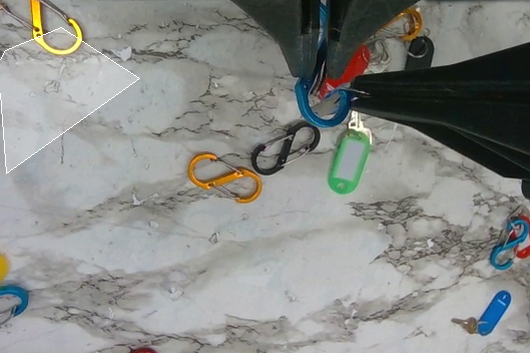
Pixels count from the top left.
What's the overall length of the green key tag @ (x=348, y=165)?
5.6 cm

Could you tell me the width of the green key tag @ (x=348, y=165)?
2.4 cm

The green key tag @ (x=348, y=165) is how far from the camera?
28.8 cm

